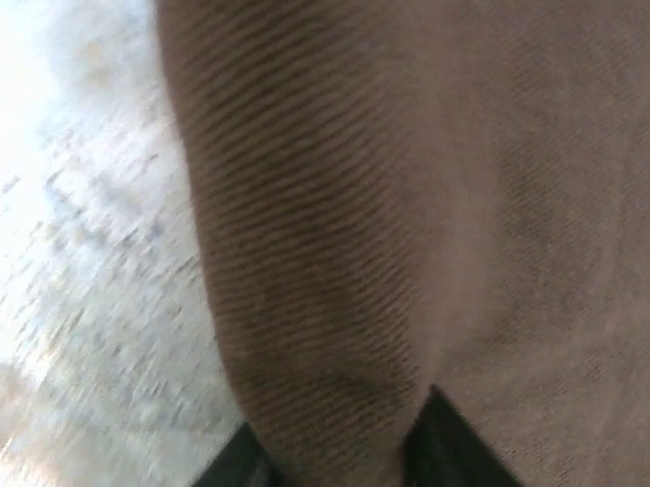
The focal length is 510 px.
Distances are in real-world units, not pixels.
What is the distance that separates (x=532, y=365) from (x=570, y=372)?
1.2 cm

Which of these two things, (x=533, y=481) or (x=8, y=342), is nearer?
(x=8, y=342)

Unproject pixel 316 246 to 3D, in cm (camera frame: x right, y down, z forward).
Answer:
(-0.1, 0.0, 7.0)

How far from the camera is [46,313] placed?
0.08 metres

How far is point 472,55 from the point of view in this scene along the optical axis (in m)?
0.08

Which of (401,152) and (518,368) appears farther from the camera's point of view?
(518,368)

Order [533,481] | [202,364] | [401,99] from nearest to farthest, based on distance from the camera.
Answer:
[401,99] < [202,364] < [533,481]

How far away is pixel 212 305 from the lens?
0.274ft

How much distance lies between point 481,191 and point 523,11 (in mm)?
31

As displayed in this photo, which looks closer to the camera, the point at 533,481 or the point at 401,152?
the point at 401,152

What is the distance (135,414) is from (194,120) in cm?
5.3

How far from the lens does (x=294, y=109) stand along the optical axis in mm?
65

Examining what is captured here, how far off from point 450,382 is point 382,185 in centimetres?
4.8

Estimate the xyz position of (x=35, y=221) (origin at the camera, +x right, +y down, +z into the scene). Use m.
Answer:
(-0.042, -0.003, 0.075)

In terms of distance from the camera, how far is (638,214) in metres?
0.10

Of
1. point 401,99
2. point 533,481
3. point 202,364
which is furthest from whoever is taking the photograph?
point 533,481

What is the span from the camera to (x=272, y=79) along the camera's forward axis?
0.06 metres

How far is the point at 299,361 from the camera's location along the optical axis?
0.07 meters

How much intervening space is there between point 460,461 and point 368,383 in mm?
17

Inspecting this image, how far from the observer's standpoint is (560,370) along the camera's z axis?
0.11 meters

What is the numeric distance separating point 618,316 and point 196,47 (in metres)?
0.10

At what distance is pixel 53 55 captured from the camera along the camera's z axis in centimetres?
6.8

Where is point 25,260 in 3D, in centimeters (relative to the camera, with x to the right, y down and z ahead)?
(-4.4, 0.2, 7.6)
